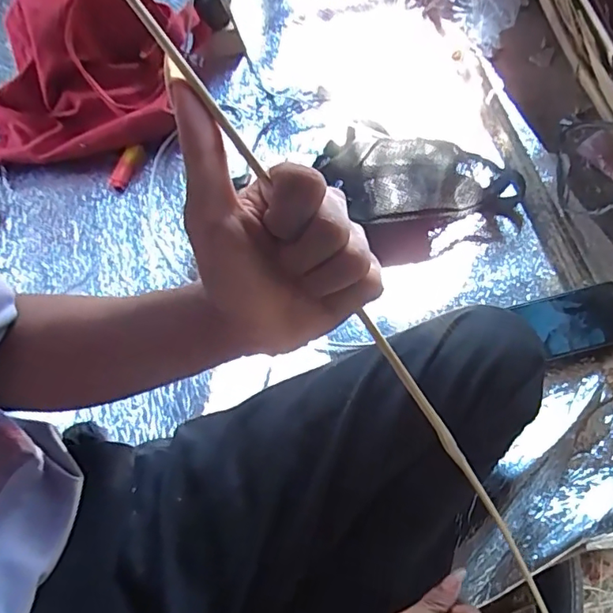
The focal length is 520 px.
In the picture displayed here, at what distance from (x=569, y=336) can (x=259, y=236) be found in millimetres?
441

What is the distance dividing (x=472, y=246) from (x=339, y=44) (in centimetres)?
44.4

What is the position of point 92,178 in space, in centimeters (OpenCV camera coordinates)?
(-27.7, -16.6, 81.6)

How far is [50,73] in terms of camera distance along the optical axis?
828mm

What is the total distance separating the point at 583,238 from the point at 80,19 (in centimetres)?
72.0

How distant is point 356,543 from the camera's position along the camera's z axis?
409 millimetres

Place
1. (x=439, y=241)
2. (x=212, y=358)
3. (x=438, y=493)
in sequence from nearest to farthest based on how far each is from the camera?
(x=212, y=358) → (x=438, y=493) → (x=439, y=241)

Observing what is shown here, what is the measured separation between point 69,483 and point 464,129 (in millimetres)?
664

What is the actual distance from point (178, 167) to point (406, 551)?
0.606 metres

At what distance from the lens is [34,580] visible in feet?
1.074

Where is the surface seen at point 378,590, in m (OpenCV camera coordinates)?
(0.060, 0.235, 0.402)

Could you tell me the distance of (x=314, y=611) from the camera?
400mm

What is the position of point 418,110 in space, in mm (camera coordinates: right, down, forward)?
(182, -299, 826)

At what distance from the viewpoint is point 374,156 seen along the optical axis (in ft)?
2.224

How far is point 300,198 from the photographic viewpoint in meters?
0.245

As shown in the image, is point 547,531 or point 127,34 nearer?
point 547,531

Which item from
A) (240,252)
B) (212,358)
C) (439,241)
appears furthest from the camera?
(439,241)

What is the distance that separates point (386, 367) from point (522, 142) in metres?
0.478

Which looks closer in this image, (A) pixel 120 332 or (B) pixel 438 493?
(A) pixel 120 332

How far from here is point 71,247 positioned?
75.4 centimetres

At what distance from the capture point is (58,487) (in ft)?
1.242

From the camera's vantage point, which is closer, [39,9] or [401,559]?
[401,559]

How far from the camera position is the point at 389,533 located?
0.408 meters
